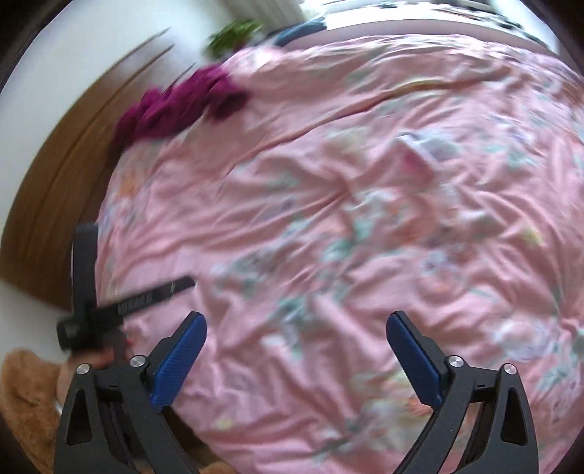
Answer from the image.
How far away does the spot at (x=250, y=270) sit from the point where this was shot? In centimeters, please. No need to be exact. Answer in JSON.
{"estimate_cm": 30}
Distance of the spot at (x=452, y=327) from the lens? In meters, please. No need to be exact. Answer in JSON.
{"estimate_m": 0.17}
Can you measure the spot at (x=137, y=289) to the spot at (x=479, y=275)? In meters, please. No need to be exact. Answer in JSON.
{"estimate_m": 0.51}
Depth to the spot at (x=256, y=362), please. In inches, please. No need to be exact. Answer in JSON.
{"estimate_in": 10}
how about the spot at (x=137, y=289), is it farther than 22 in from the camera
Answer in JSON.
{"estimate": false}
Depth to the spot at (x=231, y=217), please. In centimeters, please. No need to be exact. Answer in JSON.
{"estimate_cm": 37}
